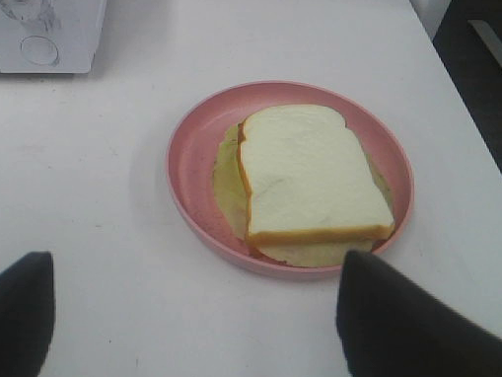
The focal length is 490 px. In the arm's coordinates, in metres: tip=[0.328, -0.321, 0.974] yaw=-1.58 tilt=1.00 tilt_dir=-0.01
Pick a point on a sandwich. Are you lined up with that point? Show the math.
Sandwich: at (310, 182)
Going straight down, the gripper lands: below the picture
Gap right in the picture ≈ 0.093 m
Gap up in the picture ≈ 0.165 m
Picture right, in the arm's axes = (cos(yaw), sin(yaw)) = (cos(-1.58), sin(-1.58)) = (-0.009, -1.000)
Picture up, in the arm's axes = (-sin(yaw), cos(yaw)) = (1.000, -0.009)
Move = gap right × picture right + gap up × picture up = 0.093 × (-0.009, -1.000) + 0.165 × (1.000, -0.009) = (0.164, -0.094) m
Target = tip + move = (0.328, -0.321) + (0.164, -0.094) = (0.492, -0.415) m
Length of the move = √(0.164² + (-0.094)²) = 0.189 m
Lined up (within 0.02 m)? 0.189 ≥ 0.02, so no
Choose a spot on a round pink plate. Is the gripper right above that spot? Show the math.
Round pink plate: at (189, 152)
Going straight down, the gripper lands: below the picture
Gap right in the picture ≈ 0.000 m
Gap up in the picture ≈ 0.227 m
Picture right, in the arm's axes = (cos(yaw), sin(yaw)) = (cos(-1.58), sin(-1.58)) = (-0.009, -1.000)
Picture up, in the arm's axes = (-sin(yaw), cos(yaw)) = (1.000, -0.009)
Move = gap right × picture right + gap up × picture up = 0.000 × (-0.009, -1.000) + 0.227 × (1.000, -0.009) = (0.227, -0.002) m
Target = tip + move = (0.328, -0.321) + (0.227, -0.002) = (0.555, -0.323) m
Length of the move = √(0.227² + (-0.002)²) = 0.227 m
Lined up (within 0.02 m)? 0.227 ≥ 0.02, so no
